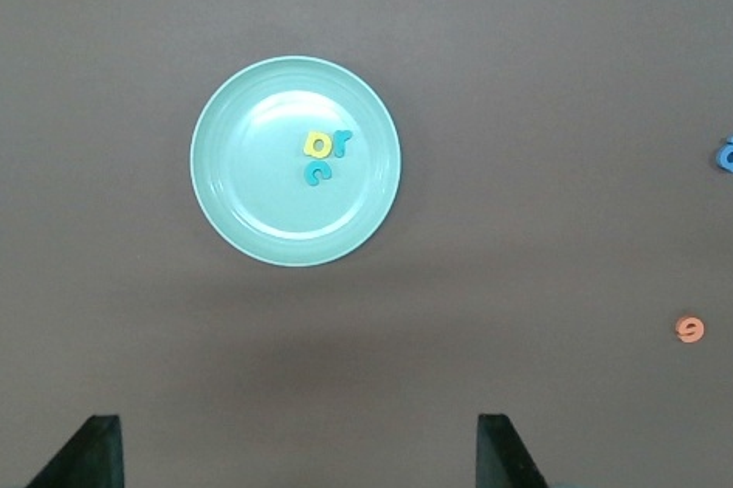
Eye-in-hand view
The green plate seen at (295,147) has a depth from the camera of 584 millimeters.
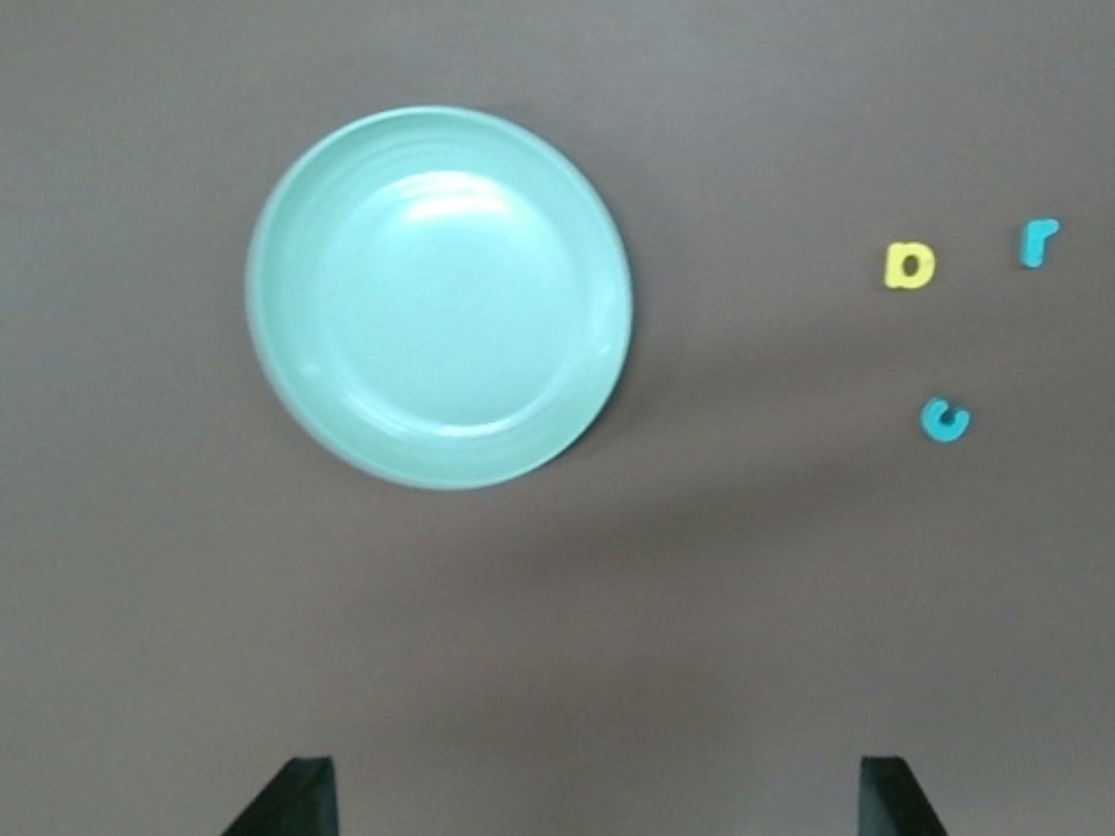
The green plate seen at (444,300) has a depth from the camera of 481 millimeters.
